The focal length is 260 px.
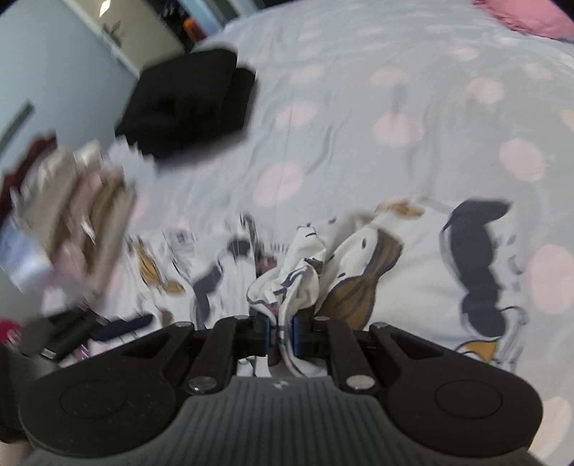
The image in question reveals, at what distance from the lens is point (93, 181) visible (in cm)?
44.3

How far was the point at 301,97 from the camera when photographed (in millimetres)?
442

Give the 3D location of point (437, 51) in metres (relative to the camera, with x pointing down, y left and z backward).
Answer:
(-0.371, -0.303, -0.359)

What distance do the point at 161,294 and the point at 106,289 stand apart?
21.2 cm

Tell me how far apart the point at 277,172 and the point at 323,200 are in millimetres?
92

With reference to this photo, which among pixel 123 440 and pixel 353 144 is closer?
pixel 123 440

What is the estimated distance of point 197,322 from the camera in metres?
0.285

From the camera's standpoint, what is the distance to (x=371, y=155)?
31.4 centimetres

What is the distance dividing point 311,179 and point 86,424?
0.332m

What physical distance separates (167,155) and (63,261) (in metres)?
0.312

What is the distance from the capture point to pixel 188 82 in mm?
372

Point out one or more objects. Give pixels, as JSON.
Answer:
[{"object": "garment", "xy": [358, 272]}]

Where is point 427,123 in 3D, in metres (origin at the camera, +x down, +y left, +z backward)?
(-0.157, -0.194, -0.297)

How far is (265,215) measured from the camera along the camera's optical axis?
1.110 ft

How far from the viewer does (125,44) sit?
142.4 centimetres

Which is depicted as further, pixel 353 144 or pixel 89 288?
pixel 89 288

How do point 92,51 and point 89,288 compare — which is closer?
point 89,288

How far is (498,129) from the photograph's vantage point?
24.3 centimetres
